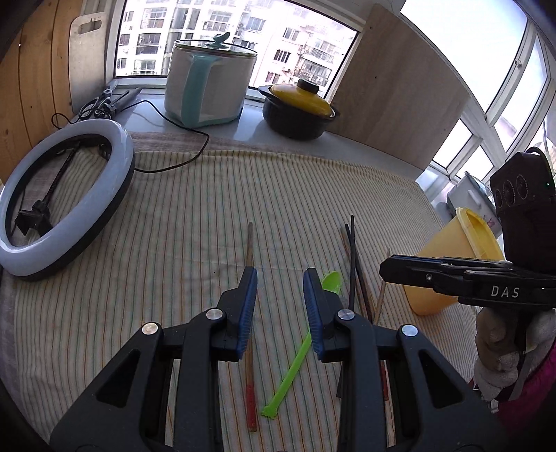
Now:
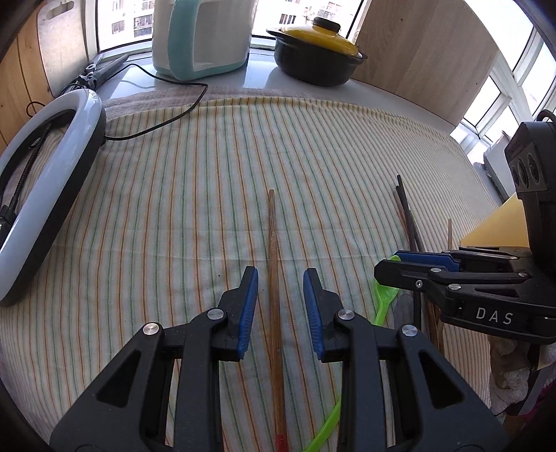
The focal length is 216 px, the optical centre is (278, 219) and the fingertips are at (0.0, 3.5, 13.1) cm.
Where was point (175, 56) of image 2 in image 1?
[187, 107]
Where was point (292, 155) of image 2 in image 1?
[267, 198]
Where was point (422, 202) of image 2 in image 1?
[371, 237]
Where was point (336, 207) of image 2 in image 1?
[295, 237]
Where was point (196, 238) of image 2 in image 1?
[200, 248]
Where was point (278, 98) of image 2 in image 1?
[261, 152]
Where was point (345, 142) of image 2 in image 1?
[309, 189]
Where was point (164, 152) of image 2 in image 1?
[178, 187]
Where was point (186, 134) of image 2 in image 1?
[193, 175]
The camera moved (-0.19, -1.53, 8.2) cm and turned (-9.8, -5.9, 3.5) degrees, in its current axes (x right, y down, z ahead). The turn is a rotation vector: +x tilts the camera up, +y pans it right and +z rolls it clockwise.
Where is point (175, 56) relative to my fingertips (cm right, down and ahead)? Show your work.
Same point in image 1: (187, 107)
Lens distortion: too large to triangulate
Estimated depth ≈ 18.0 cm
Right of the camera ≈ -12.4 cm
Down from the camera ≈ -19.5 cm
From the fingertips = (right, down, depth) - fingertips = (-12.4, -19.5, 18.0) - (0.0, 3.5, 13.1) = (-12.4, -23.0, 4.9) cm
Is that point where the fingertips would close? no
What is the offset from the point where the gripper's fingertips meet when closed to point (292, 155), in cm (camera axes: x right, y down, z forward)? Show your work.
Same point in image 1: (267, 198)
Lens distortion: small
Corrected for the turn = (267, 198) rotated by (9.8, 5.9, -3.5) degrees = (287, 160)
Parallax in x = 287 - 292 = -5 px, too small to triangulate
Estimated depth ≈ 20.0 cm
Right of the camera ≈ 1.4 cm
Down from the camera ≈ -6.2 cm
From the fingertips = (right, down, depth) - fingertips = (1.4, -6.2, 20.0) - (0.0, 3.5, 13.1) = (1.4, -9.7, 6.9) cm
Is that point where the fingertips would close? no
